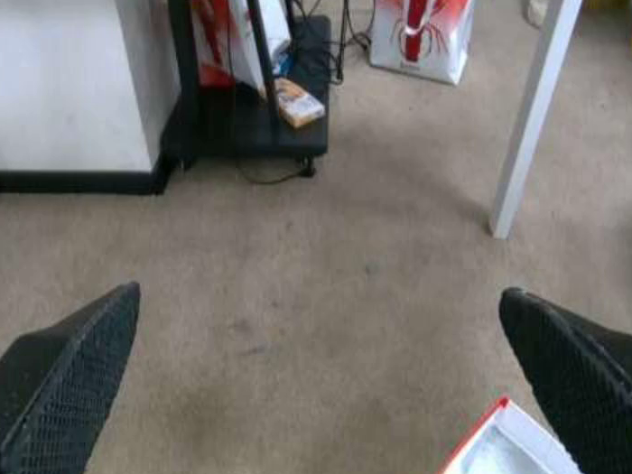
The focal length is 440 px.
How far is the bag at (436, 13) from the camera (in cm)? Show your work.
Physical span ≈ 29.0 cm
Edge pixels: (376, 6), (472, 18)
Span in the image = √((472 - 376)² + (18 - 6)²) = 97 px
Depth = focal length · physical span / span in the image = 440 · 29.0 / 97 = 131.5 cm
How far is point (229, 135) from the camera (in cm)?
108.2
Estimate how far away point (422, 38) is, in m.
1.321
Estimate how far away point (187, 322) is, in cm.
83.3
